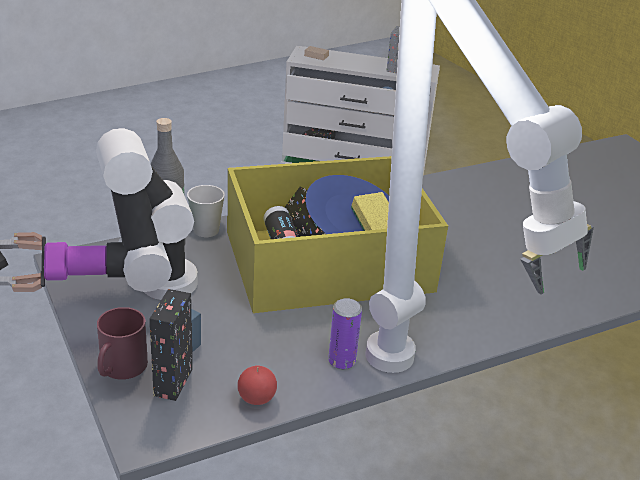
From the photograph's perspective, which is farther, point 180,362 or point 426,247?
point 426,247

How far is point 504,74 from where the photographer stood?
47.42 inches

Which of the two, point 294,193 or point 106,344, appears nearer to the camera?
point 106,344

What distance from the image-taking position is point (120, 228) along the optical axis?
5.461 ft

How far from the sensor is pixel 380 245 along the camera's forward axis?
1.75 meters

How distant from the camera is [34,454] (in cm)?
250.1

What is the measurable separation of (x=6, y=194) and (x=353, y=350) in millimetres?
2469

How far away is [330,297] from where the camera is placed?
70.76 inches

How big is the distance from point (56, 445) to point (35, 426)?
0.347ft

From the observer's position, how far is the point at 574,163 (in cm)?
240.0

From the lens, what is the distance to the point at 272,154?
4079 millimetres

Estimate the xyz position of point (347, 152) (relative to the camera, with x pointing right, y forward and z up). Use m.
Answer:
(0.110, 3.480, 0.349)

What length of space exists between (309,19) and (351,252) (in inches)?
139.19

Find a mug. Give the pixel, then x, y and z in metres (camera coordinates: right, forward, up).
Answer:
(122, 350), at (-0.350, 1.547, -0.196)

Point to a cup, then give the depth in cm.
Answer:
(206, 209), 192.9 cm

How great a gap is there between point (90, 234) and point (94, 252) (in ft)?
6.01

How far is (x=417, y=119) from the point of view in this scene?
54.87 inches

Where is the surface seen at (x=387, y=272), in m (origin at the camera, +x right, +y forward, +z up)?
(0.120, 1.557, -0.058)

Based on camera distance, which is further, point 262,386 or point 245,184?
point 245,184
